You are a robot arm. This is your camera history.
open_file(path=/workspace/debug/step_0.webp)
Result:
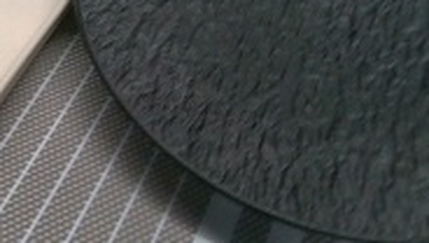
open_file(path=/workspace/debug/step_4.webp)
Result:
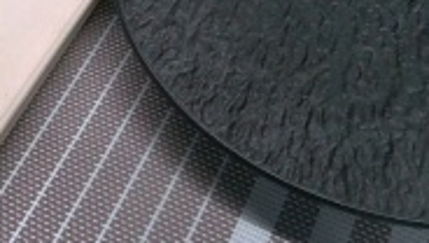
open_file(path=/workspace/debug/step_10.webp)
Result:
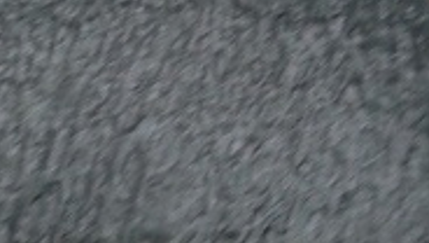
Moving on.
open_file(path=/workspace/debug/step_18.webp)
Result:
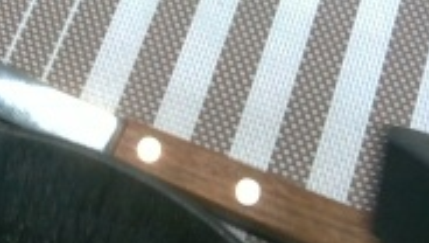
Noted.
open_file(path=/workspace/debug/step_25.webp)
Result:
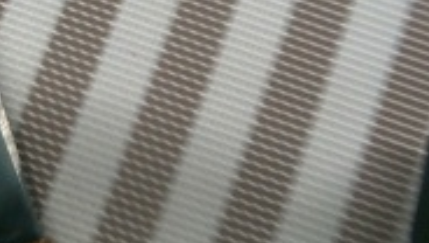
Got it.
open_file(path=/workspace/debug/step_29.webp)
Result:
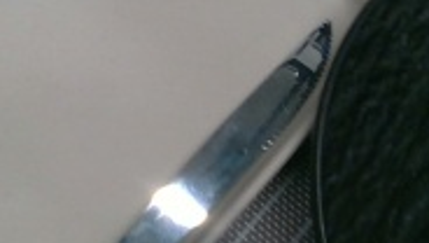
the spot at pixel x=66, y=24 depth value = 6.8 inches
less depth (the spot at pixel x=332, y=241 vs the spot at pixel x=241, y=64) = The spot at pixel x=332, y=241
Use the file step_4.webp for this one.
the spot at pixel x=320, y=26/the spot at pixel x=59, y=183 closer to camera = The spot at pixel x=59, y=183
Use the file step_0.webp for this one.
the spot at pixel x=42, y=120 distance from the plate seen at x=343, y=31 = 5.1 inches
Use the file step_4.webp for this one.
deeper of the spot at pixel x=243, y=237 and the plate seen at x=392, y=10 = The plate seen at x=392, y=10
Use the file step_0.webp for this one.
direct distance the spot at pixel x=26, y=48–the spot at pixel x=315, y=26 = 4.6 inches
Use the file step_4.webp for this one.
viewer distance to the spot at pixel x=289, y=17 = 7.7 inches
